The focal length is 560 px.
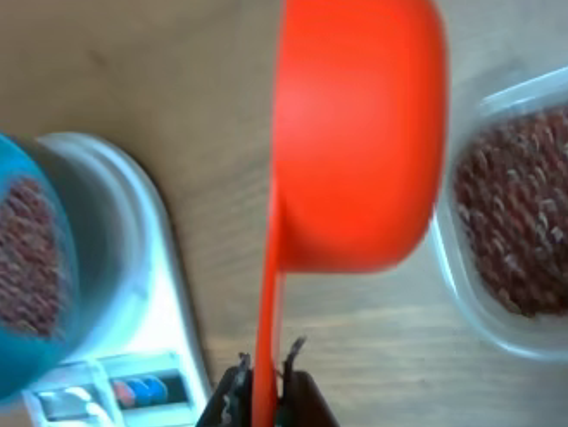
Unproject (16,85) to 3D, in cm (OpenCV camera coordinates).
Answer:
(-21.6, -10.3, 44.6)

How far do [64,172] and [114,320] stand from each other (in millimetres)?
104

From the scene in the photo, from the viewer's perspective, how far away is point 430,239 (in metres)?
0.320

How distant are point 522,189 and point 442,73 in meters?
0.189

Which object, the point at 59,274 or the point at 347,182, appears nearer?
the point at 347,182

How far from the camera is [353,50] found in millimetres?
89

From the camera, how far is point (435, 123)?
93 millimetres

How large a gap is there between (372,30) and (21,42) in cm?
43.0

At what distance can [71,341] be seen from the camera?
0.311 m

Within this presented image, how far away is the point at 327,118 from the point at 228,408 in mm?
46

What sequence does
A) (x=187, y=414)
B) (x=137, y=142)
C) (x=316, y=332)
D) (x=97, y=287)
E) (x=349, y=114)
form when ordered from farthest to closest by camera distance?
1. (x=137, y=142)
2. (x=187, y=414)
3. (x=316, y=332)
4. (x=97, y=287)
5. (x=349, y=114)

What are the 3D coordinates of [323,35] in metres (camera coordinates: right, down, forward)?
(0.006, -0.029, 0.089)

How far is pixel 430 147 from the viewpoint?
0.308 feet

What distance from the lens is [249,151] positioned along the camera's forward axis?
36.4 cm

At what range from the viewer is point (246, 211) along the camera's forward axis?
36.7cm

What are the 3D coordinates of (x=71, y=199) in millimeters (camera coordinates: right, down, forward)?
(-116, -8, 306)

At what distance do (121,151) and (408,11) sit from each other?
1.065 feet

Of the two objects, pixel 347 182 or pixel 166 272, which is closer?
pixel 347 182

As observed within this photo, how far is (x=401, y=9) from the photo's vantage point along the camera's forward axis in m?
0.093

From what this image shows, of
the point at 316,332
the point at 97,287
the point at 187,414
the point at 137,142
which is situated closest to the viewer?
the point at 97,287

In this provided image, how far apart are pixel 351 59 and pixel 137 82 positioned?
13.25 inches

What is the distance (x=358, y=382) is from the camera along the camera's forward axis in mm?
343

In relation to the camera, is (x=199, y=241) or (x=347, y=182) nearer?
(x=347, y=182)
